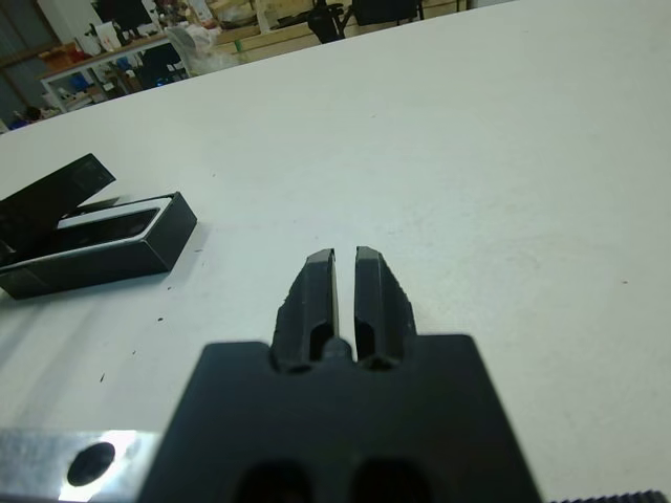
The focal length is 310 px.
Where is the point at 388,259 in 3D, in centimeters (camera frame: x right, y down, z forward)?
(1.9, -0.4, 14.4)

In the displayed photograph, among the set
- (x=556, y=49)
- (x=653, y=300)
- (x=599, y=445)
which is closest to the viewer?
(x=599, y=445)

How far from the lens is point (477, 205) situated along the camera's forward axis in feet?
0.516

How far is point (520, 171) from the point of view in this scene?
170 millimetres

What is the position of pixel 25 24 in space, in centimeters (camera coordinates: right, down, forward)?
(-409.7, -312.0, 364.1)

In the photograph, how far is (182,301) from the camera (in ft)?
0.502

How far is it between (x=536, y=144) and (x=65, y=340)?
279 millimetres

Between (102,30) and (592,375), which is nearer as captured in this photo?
(592,375)

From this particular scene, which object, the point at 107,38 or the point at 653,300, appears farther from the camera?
the point at 107,38

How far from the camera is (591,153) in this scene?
0.169 meters

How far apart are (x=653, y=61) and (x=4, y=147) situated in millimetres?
970

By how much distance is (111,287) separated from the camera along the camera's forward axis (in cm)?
17.3

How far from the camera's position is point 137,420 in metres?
0.112

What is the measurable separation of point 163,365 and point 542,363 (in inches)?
5.54

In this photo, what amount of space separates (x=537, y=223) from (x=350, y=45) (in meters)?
0.512

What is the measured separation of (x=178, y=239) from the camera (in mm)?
181

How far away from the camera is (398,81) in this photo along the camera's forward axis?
1.076 feet
